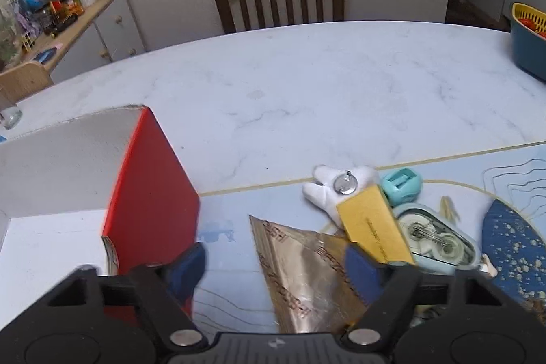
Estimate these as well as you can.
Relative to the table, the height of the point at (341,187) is 1.0 inches.
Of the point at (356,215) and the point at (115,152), the point at (356,215) is lower.
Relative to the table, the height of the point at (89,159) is 2.7 inches.
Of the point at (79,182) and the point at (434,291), the point at (79,182) is lower.
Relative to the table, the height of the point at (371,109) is 0.0 inches.
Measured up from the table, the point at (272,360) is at 5.9 inches.
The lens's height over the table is 8.4 inches.
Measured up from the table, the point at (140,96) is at 0.0 inches.
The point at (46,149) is 3.5 inches above the table.
